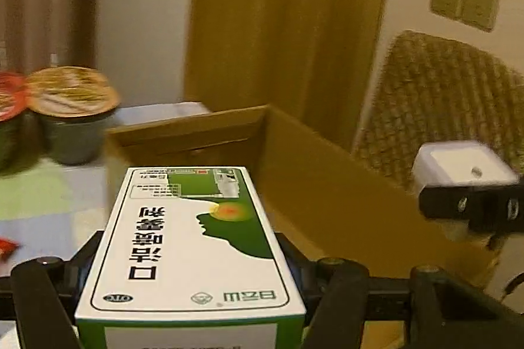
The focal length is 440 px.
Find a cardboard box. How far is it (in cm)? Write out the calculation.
Location: (188, 276)
Endpoints: (91, 267), (288, 269)
Span in the image = √((288 - 91)² + (269 - 267)²) = 197 px
True span ≈ 4.6 cm
Depth = focal length · true span / span in the image = 440 · 4.6 / 197 = 10.3 cm
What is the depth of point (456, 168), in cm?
22.4
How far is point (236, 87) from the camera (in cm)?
87.9
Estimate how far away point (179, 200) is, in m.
0.134
